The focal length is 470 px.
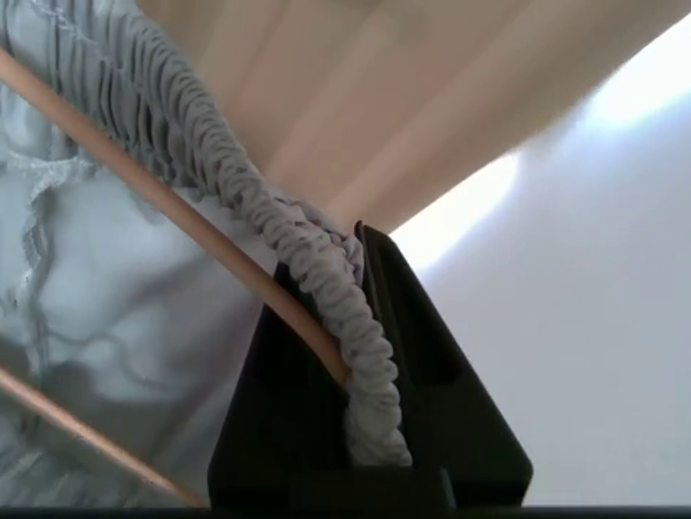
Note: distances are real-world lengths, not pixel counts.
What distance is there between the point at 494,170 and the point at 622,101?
23.2 cm

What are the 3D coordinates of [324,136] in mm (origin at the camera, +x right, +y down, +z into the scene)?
(-43, -235, 899)

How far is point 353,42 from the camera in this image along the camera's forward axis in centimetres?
68.0

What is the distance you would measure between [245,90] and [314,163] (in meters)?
0.273

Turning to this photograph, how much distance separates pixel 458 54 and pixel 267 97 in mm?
304

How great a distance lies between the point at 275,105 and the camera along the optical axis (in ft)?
2.577

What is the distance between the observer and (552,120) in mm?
805

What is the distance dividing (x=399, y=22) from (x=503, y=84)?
0.216 m

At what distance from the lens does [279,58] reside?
2.255 ft

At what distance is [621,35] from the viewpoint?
2.233ft

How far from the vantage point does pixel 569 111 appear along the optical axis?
30.72 inches

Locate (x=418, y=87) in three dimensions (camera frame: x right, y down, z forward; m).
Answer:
(0.117, -0.284, 0.791)

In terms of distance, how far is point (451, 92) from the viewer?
0.799m

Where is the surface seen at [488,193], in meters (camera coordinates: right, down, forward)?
(0.270, -0.125, 0.927)

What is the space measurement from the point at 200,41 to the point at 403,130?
0.397 m

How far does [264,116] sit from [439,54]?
11.85 inches

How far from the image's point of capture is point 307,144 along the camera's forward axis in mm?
918

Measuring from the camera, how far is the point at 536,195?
0.859 m
